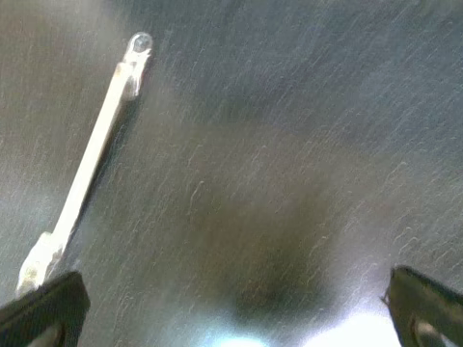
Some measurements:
Operator: Determine whether the shiny steel wrench is within 0.3 meters of the end-effector fingertips. (Y/N)
Robot: Y
